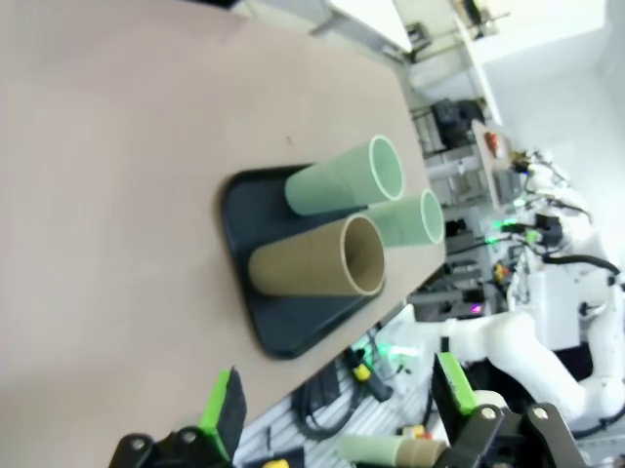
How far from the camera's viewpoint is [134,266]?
1.119 ft

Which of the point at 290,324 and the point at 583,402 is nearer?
the point at 290,324

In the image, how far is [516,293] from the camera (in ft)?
7.234

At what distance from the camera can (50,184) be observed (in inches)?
11.01

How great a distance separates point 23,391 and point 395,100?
101.6 centimetres

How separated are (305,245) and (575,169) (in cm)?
489.3

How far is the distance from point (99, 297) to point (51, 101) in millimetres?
213

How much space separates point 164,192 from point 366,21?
2.890 feet

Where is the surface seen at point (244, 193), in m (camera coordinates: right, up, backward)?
(-0.090, 0.062, -0.470)

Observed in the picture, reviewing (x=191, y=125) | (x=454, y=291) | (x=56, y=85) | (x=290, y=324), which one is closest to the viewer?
(x=56, y=85)

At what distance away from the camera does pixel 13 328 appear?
0.232m

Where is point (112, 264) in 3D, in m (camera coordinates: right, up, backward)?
(-0.201, -0.025, -0.323)

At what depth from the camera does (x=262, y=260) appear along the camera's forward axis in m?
0.435

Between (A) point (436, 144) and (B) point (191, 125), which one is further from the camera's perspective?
(A) point (436, 144)

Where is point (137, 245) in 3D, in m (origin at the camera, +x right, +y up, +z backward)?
(-0.185, -0.006, -0.348)

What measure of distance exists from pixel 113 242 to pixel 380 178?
35.3 cm

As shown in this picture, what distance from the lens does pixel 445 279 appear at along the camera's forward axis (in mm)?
2585

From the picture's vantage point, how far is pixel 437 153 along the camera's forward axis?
10.036 ft

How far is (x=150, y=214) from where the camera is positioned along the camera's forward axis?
1.199 ft

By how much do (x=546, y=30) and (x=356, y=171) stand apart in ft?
11.761

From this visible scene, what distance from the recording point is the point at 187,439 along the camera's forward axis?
3.33 inches

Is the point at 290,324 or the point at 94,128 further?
the point at 290,324

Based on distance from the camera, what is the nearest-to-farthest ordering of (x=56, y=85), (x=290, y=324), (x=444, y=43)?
(x=56, y=85)
(x=290, y=324)
(x=444, y=43)
